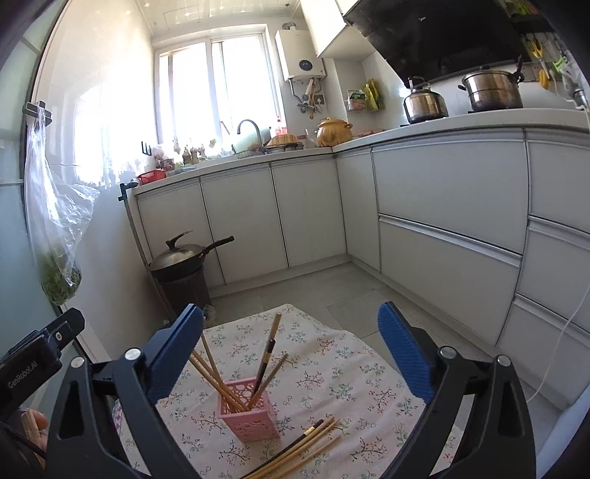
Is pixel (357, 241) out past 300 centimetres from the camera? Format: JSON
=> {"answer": false}
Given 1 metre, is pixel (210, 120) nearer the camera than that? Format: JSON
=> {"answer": false}
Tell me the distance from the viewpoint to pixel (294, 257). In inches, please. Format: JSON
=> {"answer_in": 55.4}
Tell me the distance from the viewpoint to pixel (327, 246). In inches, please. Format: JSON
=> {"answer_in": 57.0}
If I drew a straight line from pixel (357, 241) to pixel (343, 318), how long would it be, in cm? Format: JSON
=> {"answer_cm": 51.4}
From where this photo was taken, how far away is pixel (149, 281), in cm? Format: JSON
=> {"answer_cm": 104.9}
